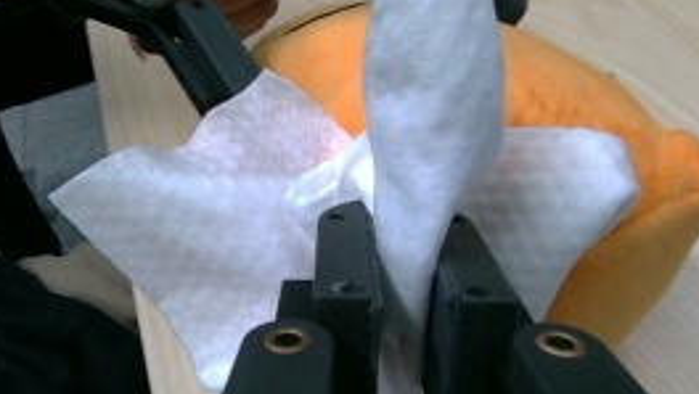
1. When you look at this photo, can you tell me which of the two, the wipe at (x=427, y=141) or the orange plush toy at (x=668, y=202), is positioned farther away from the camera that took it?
the orange plush toy
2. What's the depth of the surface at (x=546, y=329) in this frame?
0.070 meters
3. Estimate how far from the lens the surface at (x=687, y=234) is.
0.132 meters
